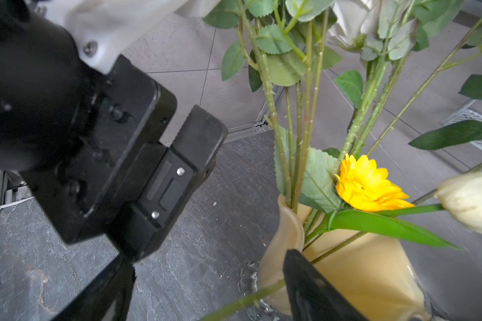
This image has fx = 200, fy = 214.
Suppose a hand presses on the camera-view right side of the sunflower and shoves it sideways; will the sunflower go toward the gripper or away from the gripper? toward the gripper
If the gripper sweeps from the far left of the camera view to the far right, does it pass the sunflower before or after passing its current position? after
